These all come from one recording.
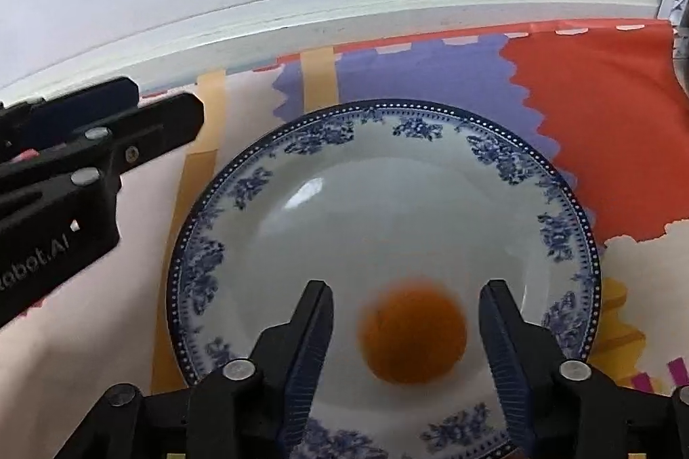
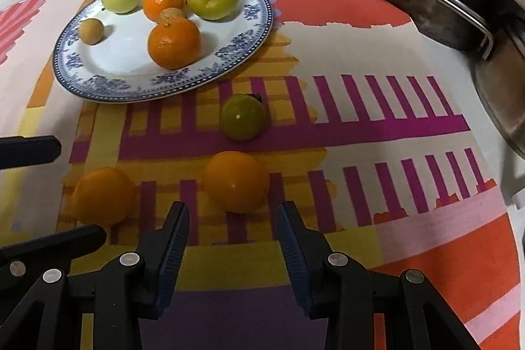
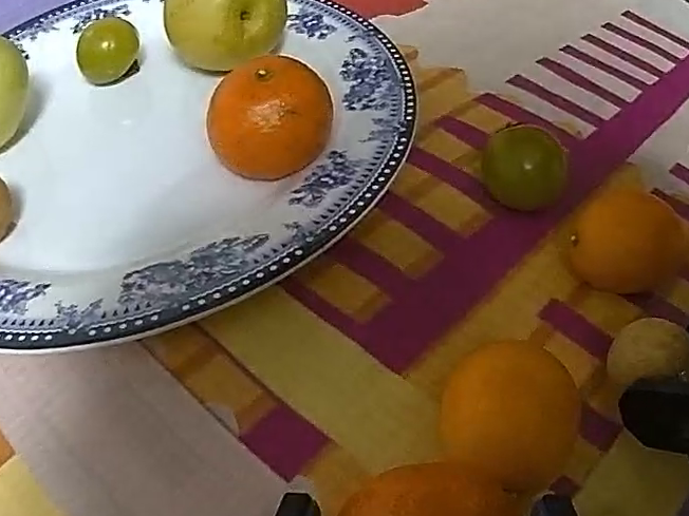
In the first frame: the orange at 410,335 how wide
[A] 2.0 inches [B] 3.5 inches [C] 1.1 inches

A

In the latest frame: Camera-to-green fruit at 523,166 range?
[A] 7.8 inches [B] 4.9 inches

A

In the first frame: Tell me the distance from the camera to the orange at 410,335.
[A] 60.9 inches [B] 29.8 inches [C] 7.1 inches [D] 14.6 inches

C

